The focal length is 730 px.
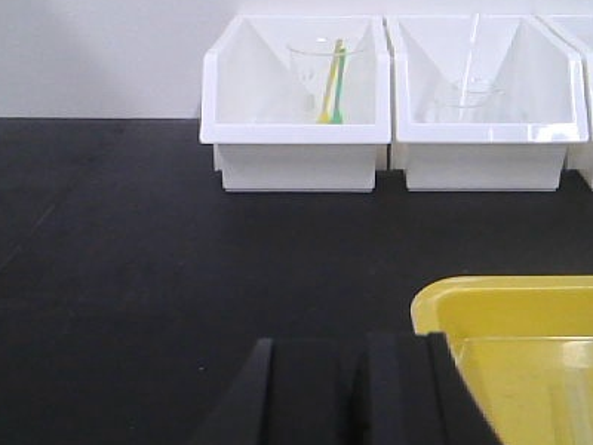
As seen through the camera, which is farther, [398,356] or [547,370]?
[547,370]

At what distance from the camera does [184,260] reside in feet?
1.70

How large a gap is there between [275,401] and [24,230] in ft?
1.67

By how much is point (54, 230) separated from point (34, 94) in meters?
0.30

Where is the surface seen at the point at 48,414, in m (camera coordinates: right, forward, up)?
(-0.122, 0.375, -0.095)

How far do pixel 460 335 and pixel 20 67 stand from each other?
59.0 centimetres

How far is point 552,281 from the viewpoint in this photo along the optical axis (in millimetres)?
417

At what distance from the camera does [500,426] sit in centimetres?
35.5

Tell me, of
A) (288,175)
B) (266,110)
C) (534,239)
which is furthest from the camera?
(266,110)

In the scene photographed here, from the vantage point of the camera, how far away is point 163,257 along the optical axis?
0.52 meters

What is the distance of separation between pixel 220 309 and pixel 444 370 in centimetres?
36.7

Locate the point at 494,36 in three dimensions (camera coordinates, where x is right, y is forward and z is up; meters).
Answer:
(0.206, 0.745, 0.194)

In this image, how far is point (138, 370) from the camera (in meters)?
0.41

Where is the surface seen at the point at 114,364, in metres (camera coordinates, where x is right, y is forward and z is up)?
(-0.099, 0.412, -0.078)

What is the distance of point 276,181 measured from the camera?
0.61m

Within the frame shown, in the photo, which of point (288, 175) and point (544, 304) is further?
point (288, 175)

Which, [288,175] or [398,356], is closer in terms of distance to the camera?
[398,356]

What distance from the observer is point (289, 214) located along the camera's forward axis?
0.58 metres

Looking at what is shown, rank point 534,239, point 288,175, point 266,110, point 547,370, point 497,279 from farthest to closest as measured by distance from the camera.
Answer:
point 266,110
point 288,175
point 534,239
point 497,279
point 547,370

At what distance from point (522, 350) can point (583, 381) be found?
0.04 meters

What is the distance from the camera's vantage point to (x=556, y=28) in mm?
684

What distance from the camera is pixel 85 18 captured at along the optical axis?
0.77 metres

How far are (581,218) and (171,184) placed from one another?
1.126 ft
